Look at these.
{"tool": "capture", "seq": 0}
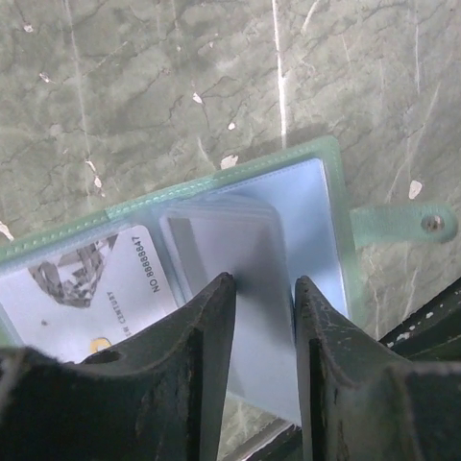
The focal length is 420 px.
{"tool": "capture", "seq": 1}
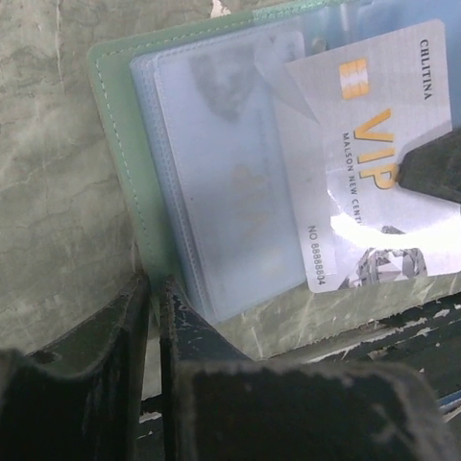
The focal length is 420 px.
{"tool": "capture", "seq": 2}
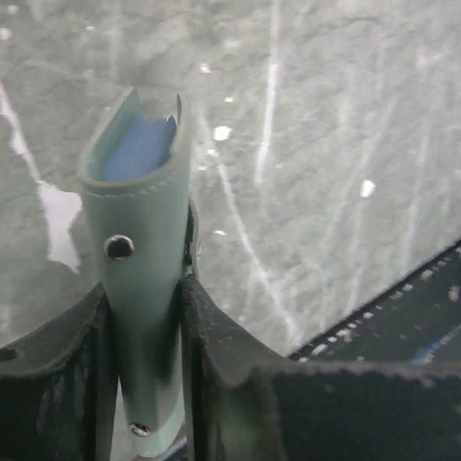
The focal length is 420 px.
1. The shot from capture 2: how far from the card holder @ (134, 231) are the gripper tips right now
About 6.2 centimetres.
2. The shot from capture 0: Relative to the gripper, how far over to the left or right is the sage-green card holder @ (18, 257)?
8.9 centimetres left.
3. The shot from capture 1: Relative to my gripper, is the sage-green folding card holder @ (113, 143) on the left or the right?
Left.
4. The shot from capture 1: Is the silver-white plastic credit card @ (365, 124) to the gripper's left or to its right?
Right.
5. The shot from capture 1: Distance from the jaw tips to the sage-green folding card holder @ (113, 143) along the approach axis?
About 2.6 centimetres.
